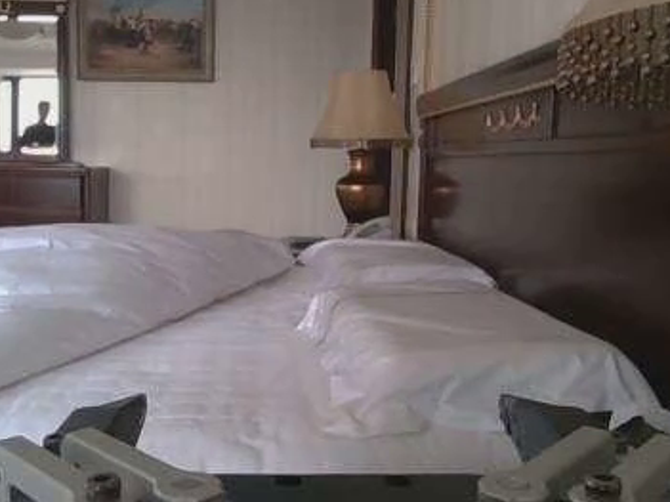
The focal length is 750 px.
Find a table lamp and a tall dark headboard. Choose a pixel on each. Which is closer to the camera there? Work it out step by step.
Table lamp: pixel (363, 117), depth ≈ 309.1 cm
Tall dark headboard: pixel (606, 212), depth ≈ 132.6 cm
Depths: 132.6 < 309.1
Closer: tall dark headboard
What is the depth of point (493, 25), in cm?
211.1
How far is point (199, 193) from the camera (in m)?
4.523
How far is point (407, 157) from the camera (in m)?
3.304
